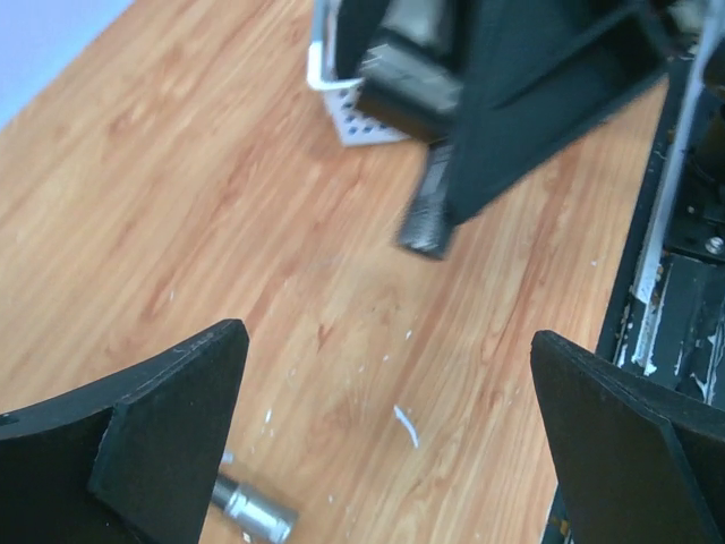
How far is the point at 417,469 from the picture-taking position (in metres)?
0.340

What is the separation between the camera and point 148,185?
1.720 ft

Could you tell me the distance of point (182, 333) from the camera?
42.8cm

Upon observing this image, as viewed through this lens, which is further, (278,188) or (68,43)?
(68,43)

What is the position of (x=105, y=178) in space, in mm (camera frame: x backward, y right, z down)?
(-540, -275, -100)

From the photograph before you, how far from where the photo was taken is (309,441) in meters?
0.363

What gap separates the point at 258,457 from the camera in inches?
14.34

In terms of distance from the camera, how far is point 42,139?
590 millimetres

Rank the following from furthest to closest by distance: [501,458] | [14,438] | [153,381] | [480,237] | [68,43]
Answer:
[68,43], [480,237], [501,458], [153,381], [14,438]

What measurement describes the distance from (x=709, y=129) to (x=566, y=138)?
12.91 inches

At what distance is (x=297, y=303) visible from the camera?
0.424 meters

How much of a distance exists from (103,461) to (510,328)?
13.40 inches

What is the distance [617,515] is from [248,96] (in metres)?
0.568

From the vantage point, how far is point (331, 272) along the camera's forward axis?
0.433 m

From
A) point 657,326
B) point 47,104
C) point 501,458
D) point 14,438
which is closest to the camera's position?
point 14,438

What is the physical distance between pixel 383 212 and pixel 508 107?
0.307 metres

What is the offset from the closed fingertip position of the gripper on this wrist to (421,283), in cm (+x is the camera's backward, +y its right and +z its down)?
(-26.4, 4.3, -1.0)

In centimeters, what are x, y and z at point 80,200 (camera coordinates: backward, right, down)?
(-53.0, -29.6, -7.6)

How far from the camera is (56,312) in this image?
0.462 metres

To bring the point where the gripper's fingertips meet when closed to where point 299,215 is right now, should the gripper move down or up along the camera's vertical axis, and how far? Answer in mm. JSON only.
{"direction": "up", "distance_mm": 73}

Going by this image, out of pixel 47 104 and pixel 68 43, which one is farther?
pixel 68 43

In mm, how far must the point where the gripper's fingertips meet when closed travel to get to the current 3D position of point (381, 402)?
233

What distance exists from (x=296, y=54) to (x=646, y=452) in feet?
1.984

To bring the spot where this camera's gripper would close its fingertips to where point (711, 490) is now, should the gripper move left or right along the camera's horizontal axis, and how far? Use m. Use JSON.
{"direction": "right", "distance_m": 0.039}

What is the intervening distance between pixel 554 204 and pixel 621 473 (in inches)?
14.80

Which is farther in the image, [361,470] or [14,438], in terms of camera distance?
[361,470]

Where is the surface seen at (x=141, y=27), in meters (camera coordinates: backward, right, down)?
(-0.675, -0.298, -0.329)
